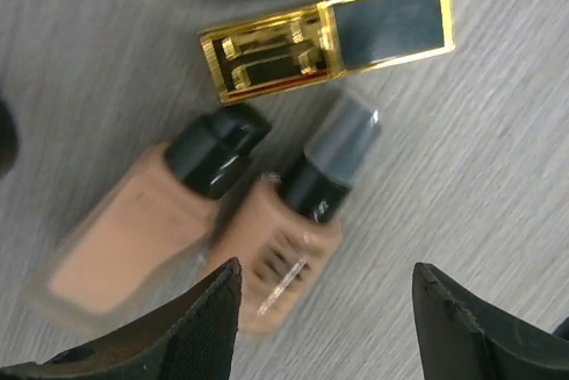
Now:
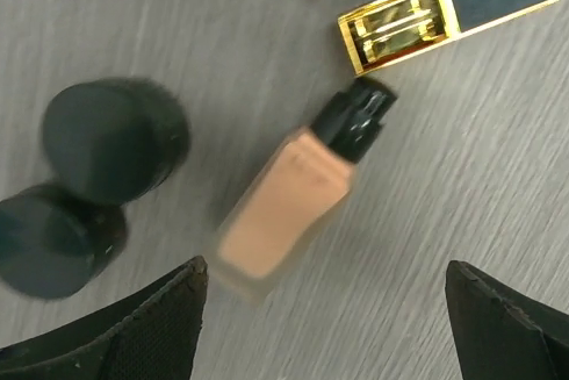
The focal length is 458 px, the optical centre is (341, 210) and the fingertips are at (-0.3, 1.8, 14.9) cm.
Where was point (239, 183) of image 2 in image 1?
[84, 197]
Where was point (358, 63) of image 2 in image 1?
[223, 91]
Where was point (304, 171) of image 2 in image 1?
[153, 209]
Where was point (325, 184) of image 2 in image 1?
[179, 224]
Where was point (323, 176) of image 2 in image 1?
[176, 215]
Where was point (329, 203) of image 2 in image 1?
[184, 243]
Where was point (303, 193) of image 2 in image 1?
[152, 231]
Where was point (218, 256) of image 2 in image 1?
[49, 290]
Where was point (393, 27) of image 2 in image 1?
[267, 52]
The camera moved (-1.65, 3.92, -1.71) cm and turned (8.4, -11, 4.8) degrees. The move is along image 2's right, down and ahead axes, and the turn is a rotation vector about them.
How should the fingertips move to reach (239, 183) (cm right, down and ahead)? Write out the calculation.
Same point in image 1: (84, 197)
Lens distortion: small
Without the rotation = (84, 197) rotated by (-8.4, 11, -4.8) degrees = (190, 279)
Shift in y = 279 - 183 = 96 px
Pixels from centre = 279 - 210 = 69 px
Depth = (focal length * move down - pixels from centre * move ahead) / shift = (458 * 3.92 - 69 * (-1.71)) / 96 = (1795.36 - (-117.99)) / 96 = 1913.35 / 96 = 19.9 cm
Right of the camera = (x - centre x) * depth / focal length = (239 - 341) * 19.9 / 458 = -4.4 cm
Down from the camera = (y - centre y) * depth / focal length = (183 - 210) * 19.9 / 458 = -1.2 cm
Offset = (right, down, depth) - fingertips = (-4.4, -1.2, 19.9) - (-0.3, 1.8, 14.9) = (-4.1, -3.0, 5.0) cm
Between the fingers? no
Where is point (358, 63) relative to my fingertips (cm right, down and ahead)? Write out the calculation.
Same point in image 1: (223, 91)
Lens distortion: small
Without the rotation = (223, 91) rotated by (-8.4, 11, -4.8) degrees = (309, 169)
Shift in y = 169 - 63 = 106 px
Pixels from centre = 169 - 210 = -41 px
Depth = (focal length * move down - pixels from centre * move ahead) / shift = (458 * 3.92 - (-41) * (-1.71)) / 106 = (1795.36 - 70.11) / 106 = 1725.25 / 106 = 16.3 cm
Right of the camera = (x - centre x) * depth / focal length = (358 - 341) * 16.3 / 458 = 0.6 cm
Down from the camera = (y - centre y) * depth / focal length = (63 - 210) * 16.3 / 458 = -5.2 cm
Offset = (right, down, depth) - fingertips = (0.6, -5.2, 16.3) - (-0.3, 1.8, 14.9) = (0.9, -7.0, 1.4) cm
Between the fingers? no
